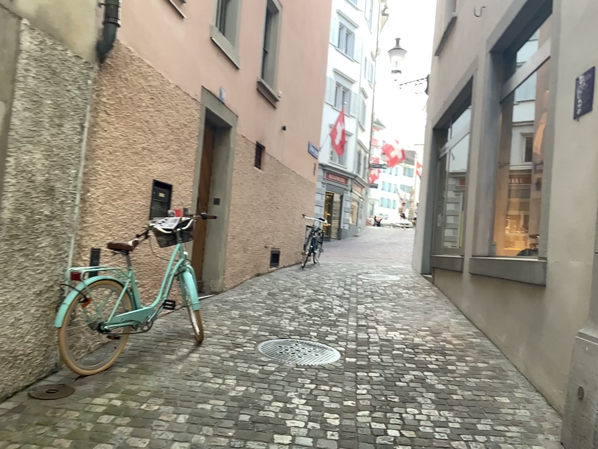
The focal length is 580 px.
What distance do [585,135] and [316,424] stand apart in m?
2.38

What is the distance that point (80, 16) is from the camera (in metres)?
3.88

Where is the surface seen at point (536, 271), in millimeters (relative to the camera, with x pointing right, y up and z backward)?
(1800, -358, -4367)

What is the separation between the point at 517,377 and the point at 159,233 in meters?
2.99

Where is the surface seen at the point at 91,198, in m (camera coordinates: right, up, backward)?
(-1.51, 0.19, -4.23)

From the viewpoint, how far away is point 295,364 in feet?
14.6

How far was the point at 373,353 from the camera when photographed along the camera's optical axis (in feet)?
16.0

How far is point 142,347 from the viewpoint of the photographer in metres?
4.57

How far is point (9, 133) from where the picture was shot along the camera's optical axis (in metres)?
3.21

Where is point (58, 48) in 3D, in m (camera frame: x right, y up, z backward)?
(-1.51, 1.10, -3.65)

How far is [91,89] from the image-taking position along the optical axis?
4.08 metres

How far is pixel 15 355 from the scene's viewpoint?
137 inches

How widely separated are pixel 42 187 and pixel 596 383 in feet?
11.0

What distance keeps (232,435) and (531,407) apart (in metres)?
1.94

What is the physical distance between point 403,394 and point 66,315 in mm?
2364

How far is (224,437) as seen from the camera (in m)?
3.06

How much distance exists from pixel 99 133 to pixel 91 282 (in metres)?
1.11

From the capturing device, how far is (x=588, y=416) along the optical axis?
2963mm
